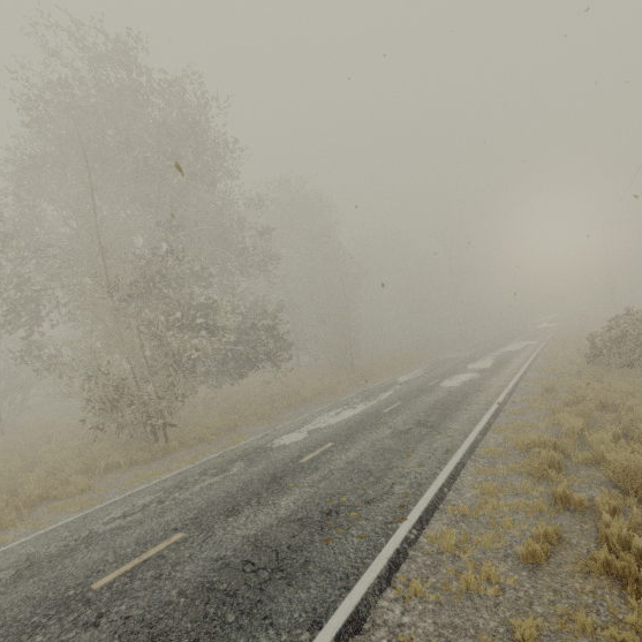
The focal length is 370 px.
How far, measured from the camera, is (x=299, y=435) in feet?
40.7

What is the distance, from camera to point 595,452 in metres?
7.76

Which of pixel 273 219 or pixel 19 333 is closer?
pixel 273 219

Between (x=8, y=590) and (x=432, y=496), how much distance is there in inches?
282

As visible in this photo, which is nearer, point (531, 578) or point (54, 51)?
point (531, 578)

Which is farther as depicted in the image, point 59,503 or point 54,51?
point 54,51

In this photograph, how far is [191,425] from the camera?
55.2ft

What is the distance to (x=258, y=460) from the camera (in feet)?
34.0

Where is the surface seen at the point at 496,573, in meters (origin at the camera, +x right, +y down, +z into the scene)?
(2.37, 3.40, 4.85)

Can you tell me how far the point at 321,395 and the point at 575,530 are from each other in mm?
15668

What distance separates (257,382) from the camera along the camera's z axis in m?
29.6

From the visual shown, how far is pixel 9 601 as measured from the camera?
5653 millimetres

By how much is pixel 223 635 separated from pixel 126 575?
2.33m

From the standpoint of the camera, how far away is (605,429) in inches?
349

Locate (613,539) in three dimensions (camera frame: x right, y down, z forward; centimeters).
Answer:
(406, 304, 492)

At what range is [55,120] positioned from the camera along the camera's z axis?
53.8 ft

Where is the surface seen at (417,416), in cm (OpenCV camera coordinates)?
(334, 330, 1249)

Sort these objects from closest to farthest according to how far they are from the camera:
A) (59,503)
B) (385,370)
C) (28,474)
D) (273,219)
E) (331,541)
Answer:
(331,541) < (59,503) < (28,474) < (385,370) < (273,219)

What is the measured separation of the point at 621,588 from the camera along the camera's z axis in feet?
14.3

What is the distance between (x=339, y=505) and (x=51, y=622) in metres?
4.46

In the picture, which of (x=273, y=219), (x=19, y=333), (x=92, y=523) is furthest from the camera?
(x=19, y=333)

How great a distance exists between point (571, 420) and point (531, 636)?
681 cm

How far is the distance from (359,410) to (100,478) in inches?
350
